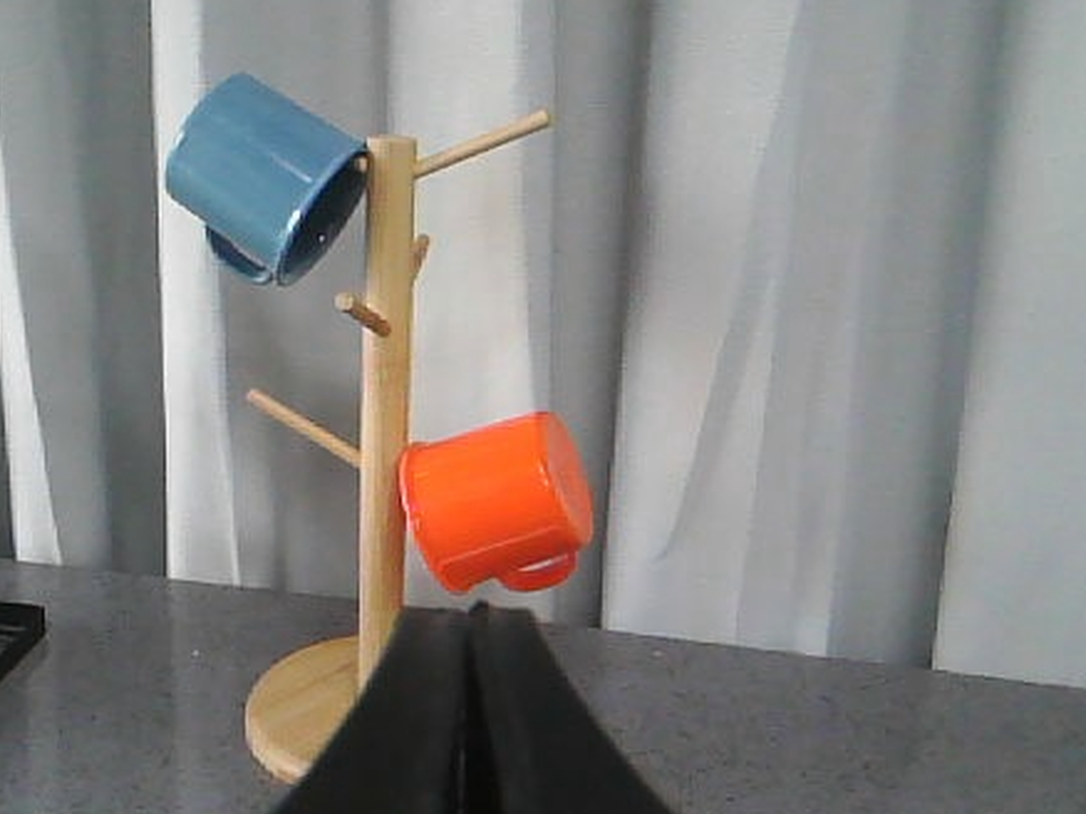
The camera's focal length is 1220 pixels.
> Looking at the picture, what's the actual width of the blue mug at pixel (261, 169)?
81 millimetres.
